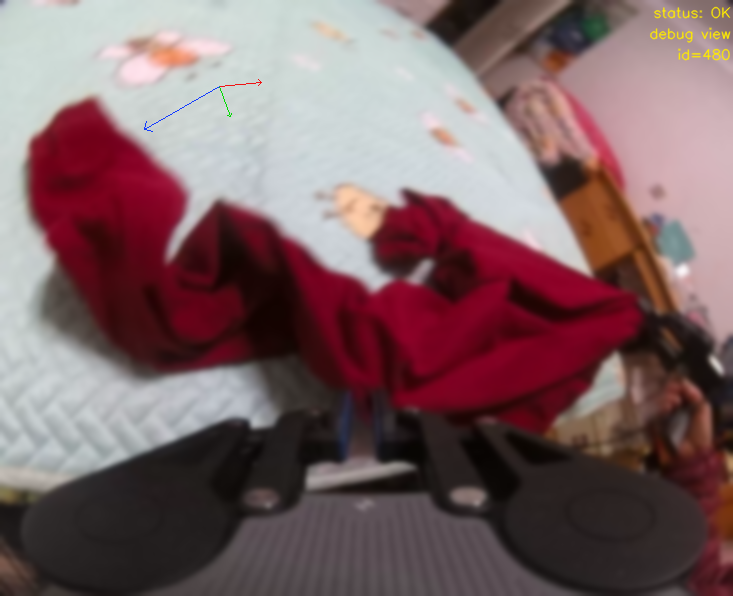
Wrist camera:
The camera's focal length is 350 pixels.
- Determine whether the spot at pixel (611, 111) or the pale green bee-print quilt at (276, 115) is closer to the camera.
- The pale green bee-print quilt at (276, 115) is closer.
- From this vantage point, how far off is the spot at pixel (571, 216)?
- 59.9 in, roughly.
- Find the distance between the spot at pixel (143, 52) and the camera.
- It's 11.3 in away.
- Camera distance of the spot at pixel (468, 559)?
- I'd say 1.7 in.
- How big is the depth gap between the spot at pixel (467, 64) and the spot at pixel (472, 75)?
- The spot at pixel (467, 64) is 45.8 in farther back.
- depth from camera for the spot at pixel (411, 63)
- Somewhere near 32.8 in.
